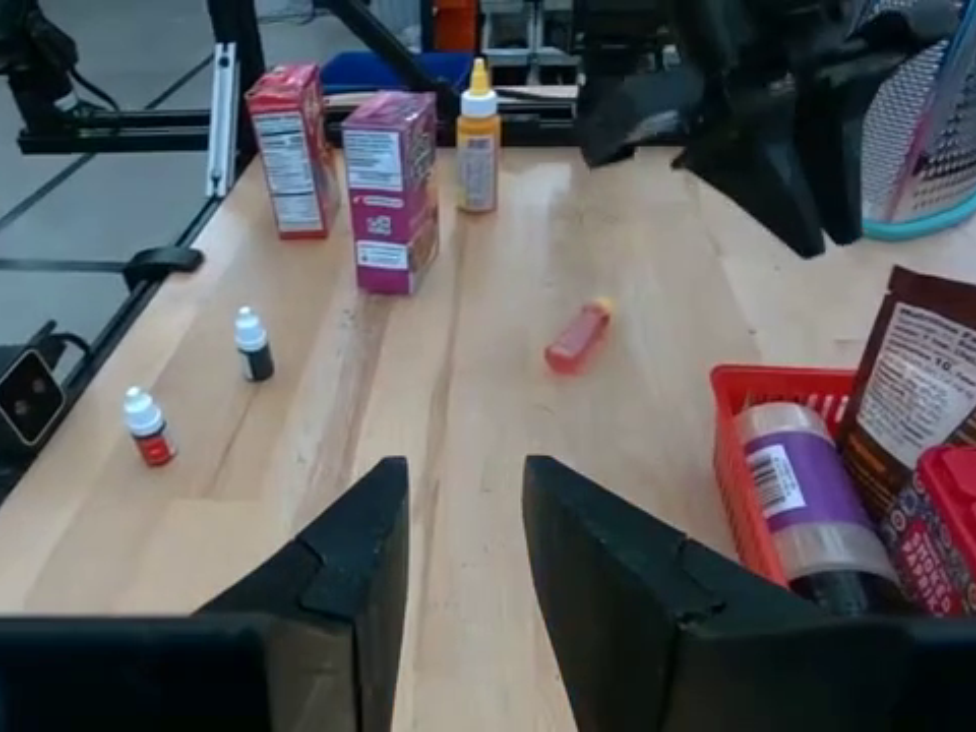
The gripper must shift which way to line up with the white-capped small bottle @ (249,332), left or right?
left
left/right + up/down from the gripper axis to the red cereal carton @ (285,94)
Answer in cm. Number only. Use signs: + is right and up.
-9, +8
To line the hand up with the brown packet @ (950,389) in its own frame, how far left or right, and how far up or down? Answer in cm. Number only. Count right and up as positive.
+20, -4
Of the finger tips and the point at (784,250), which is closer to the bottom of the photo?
the finger tips
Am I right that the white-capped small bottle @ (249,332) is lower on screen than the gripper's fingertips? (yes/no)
no
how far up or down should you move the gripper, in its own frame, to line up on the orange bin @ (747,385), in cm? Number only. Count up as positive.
-6
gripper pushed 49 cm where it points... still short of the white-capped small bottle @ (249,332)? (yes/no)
no
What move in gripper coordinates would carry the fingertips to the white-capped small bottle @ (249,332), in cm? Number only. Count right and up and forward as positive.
-10, -6, +28
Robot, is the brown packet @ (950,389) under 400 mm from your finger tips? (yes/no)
yes
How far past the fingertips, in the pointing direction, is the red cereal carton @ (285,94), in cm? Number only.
42
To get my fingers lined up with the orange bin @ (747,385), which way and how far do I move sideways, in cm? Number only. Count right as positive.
+15
